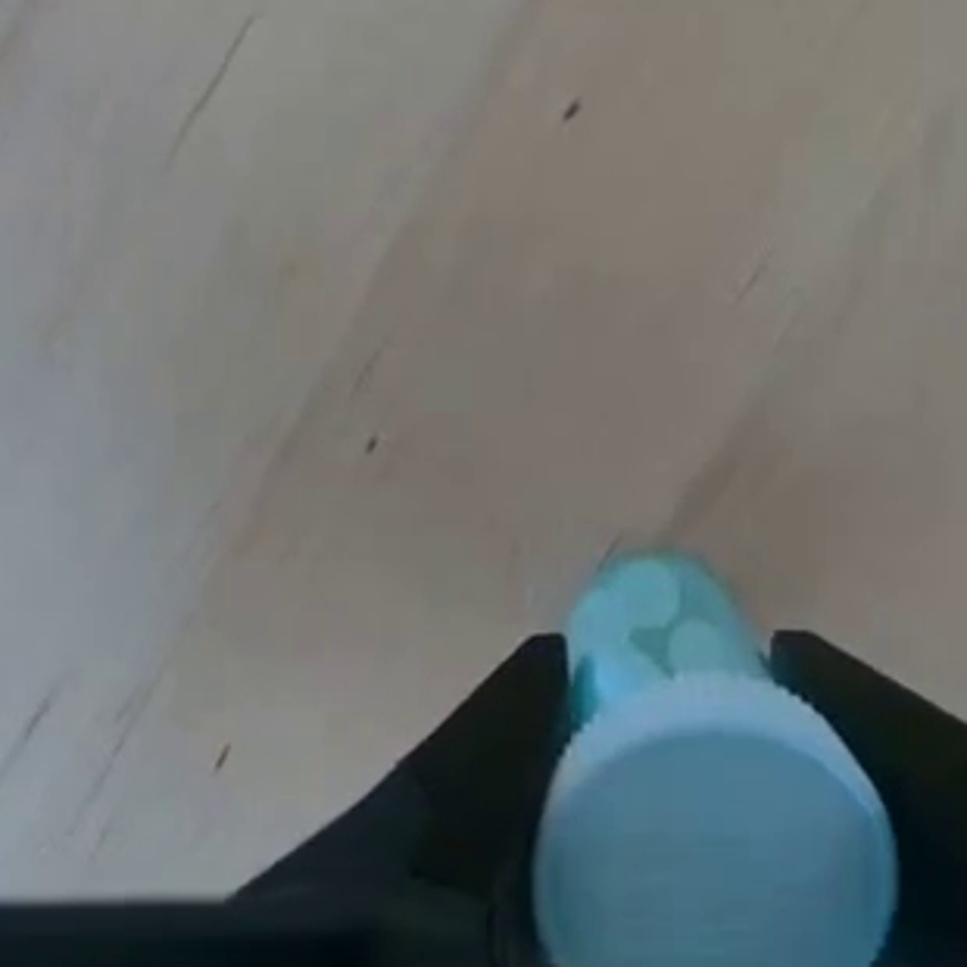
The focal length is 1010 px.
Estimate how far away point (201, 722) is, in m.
0.131
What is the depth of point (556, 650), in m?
0.100
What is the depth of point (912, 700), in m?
0.086
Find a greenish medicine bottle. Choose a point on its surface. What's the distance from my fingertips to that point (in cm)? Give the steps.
Where the fingertips would meet: at (669, 685), depth ≈ 10.9 cm
Greenish medicine bottle: at (703, 806), depth ≈ 6.8 cm
Ahead = object depth − fingertip depth = 6.8 − 10.9 = -4.1 cm
Right of the fingertips ≈ -0.2 cm
Down from the fingertips ≈ 0.1 cm
Straight-line distance = √(ahead² + right² + down²) = √((-4.1)² + (-0.2)² + 0.1²) = 4.1 cm
